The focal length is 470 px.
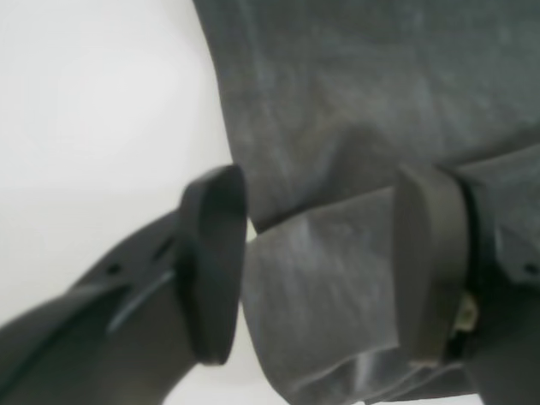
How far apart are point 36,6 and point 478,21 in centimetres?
14.6

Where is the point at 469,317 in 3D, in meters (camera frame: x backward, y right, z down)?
(-0.082, 0.037, 0.021)

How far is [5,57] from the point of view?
17.5 centimetres

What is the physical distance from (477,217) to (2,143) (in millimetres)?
170

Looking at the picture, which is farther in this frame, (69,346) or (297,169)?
(297,169)

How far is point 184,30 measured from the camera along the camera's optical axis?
0.527ft

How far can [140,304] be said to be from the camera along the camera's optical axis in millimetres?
81

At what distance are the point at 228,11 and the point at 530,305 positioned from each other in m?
0.13

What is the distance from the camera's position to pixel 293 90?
15.8 cm

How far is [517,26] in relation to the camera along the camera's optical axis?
14.2 centimetres

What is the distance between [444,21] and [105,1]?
0.11m

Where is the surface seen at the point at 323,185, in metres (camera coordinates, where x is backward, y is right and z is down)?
(-0.158, 0.019, -0.006)

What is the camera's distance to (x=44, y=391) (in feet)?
0.21

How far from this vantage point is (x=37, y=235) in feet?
0.62

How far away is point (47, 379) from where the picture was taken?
0.07 m

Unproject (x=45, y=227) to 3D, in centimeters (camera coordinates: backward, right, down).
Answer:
(-18.8, -8.3, 1.0)

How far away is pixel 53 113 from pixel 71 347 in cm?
12.9

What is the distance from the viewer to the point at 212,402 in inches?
7.58

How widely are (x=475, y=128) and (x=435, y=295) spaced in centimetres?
8.8

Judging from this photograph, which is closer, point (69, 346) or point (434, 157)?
point (69, 346)

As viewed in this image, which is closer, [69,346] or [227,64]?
[69,346]
